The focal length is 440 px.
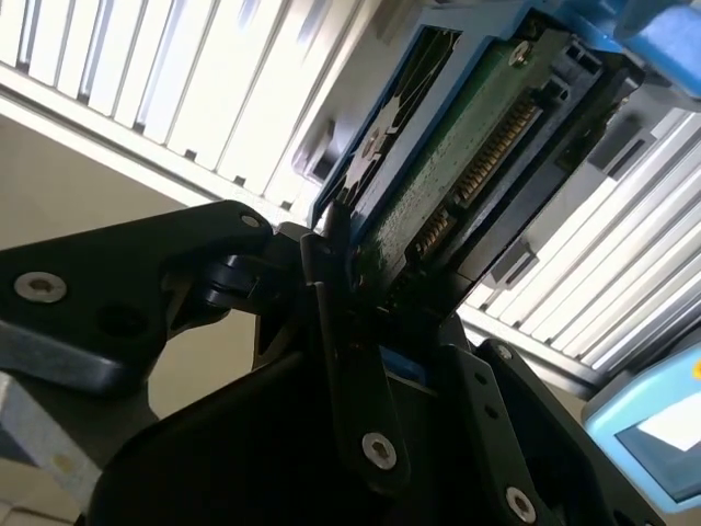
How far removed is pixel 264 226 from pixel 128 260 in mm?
39

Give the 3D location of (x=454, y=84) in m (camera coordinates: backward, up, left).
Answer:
(-0.111, 0.045, -0.027)

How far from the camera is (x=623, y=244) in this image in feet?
1.156

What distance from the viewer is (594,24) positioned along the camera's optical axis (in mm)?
87

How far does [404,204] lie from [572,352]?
0.370 metres

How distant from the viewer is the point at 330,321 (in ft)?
0.292

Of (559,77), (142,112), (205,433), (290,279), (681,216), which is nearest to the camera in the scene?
(205,433)

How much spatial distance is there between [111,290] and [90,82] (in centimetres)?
30.0

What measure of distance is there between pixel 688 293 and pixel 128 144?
1.575 feet

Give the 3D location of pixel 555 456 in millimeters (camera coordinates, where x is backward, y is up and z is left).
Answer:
(-92, -42, -44)

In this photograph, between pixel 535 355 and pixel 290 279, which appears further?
pixel 535 355

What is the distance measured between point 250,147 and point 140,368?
0.279 meters

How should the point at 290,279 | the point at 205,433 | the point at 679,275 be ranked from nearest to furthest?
the point at 205,433 < the point at 290,279 < the point at 679,275

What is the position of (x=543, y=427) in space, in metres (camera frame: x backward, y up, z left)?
(-0.097, -0.038, -0.044)

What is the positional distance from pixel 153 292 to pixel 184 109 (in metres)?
0.272

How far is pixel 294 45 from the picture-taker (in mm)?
286

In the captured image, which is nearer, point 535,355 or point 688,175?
point 688,175

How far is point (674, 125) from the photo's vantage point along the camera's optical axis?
11.93 inches

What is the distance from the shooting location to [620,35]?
7.6 cm

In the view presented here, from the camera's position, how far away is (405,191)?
0.120 m

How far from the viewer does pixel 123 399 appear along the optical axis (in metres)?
0.066

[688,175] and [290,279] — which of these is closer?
[290,279]

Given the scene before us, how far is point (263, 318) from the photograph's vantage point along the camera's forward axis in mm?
112
